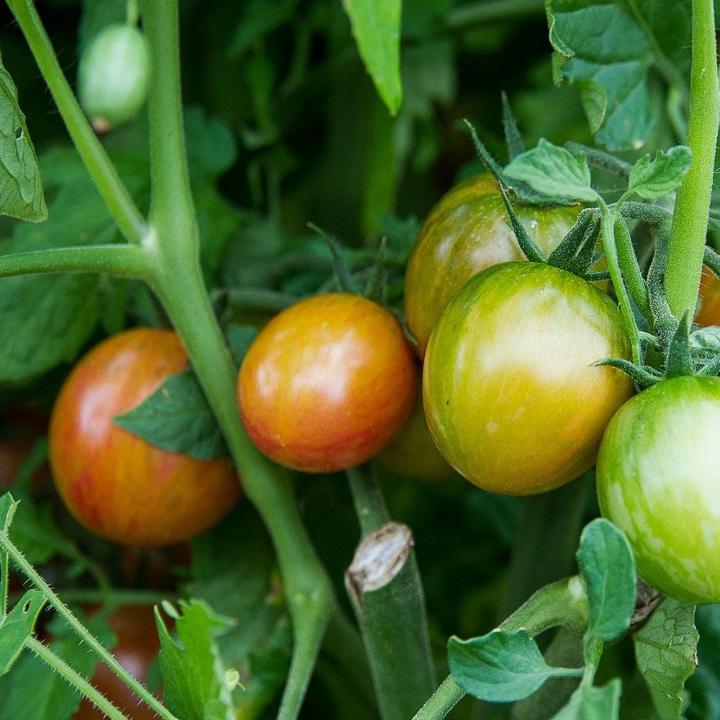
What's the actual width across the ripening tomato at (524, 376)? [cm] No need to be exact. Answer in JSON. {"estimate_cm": 5}
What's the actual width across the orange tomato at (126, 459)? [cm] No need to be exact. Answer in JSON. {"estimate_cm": 6}
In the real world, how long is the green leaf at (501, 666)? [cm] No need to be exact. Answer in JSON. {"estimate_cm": 3}
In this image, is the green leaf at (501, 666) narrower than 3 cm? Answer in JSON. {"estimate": true}
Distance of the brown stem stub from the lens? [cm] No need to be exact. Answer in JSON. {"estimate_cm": 39}
